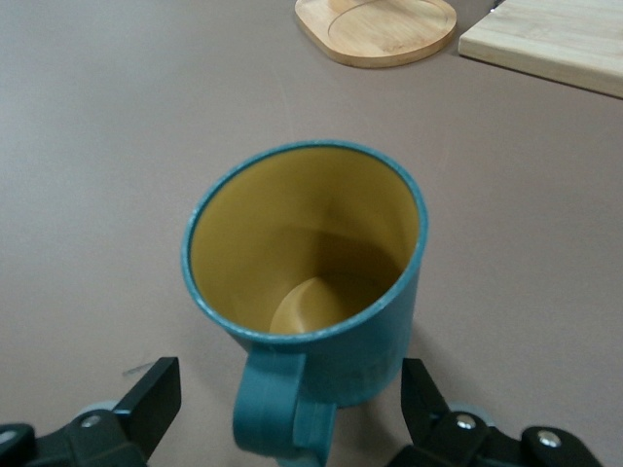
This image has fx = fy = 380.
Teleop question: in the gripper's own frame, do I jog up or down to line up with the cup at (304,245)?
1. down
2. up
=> 2
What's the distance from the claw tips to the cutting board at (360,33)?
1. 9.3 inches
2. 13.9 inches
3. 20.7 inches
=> 2
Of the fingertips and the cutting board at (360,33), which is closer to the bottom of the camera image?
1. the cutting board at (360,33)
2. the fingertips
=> 2
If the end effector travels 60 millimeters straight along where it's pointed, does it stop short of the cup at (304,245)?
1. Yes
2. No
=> 2
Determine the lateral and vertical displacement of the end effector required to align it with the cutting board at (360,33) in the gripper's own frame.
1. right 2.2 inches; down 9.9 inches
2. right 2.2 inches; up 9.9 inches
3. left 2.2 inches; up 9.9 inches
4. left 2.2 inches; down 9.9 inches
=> 2
